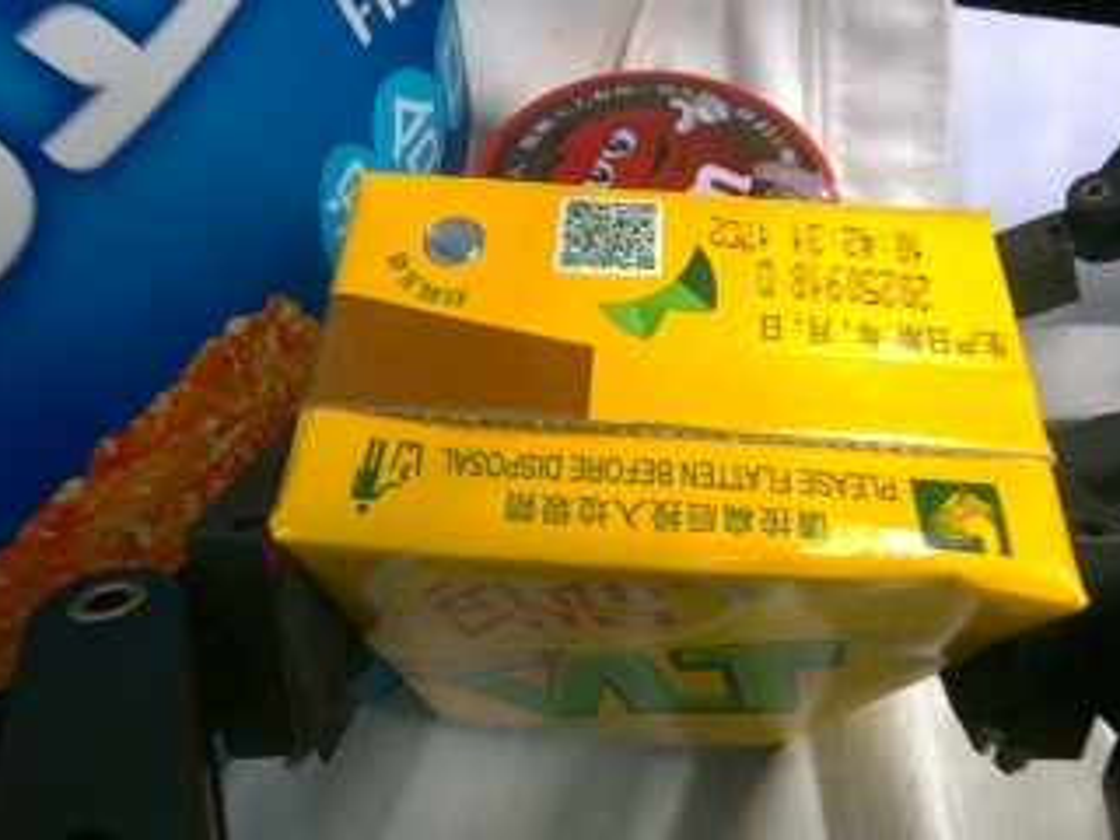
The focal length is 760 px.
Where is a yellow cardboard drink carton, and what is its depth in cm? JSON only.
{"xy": [666, 502], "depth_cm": 6.5}
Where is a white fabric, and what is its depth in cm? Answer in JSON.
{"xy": [883, 778], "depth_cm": 11.9}
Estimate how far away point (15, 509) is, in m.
0.069
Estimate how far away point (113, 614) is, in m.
0.065
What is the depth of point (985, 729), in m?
0.080
